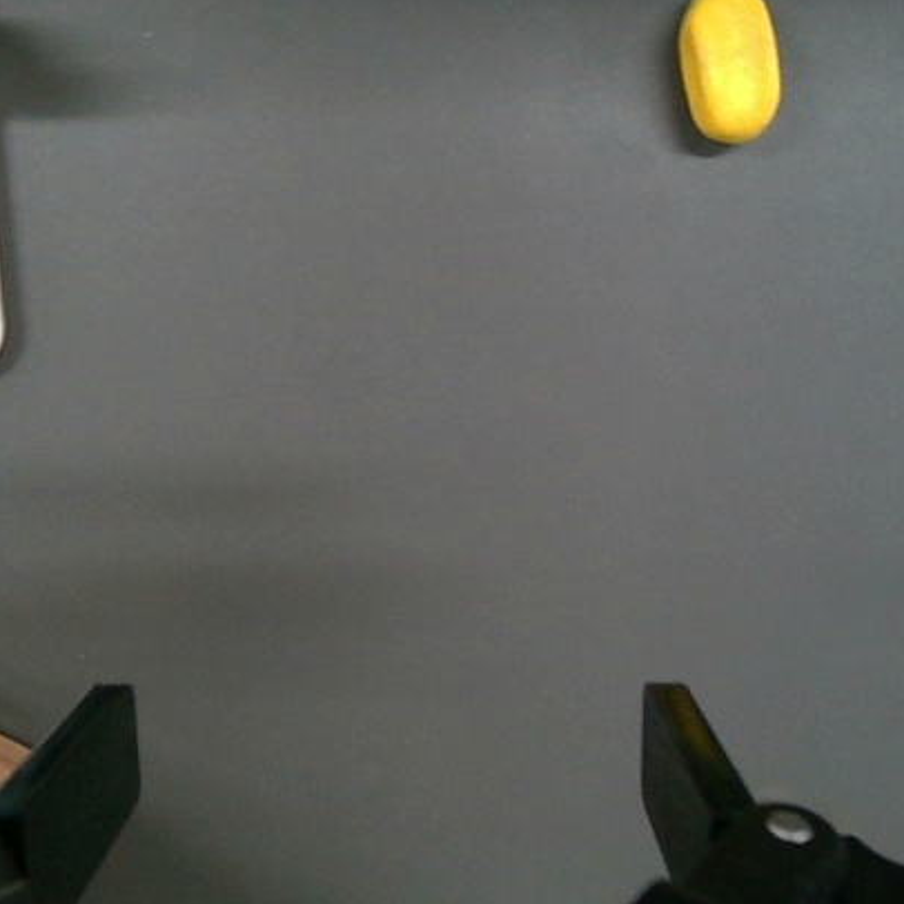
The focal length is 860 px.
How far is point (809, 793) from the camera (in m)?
0.589
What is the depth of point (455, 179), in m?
0.515
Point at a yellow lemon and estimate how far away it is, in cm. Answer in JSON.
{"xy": [726, 32], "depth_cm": 45.2}
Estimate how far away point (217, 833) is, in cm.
60.0
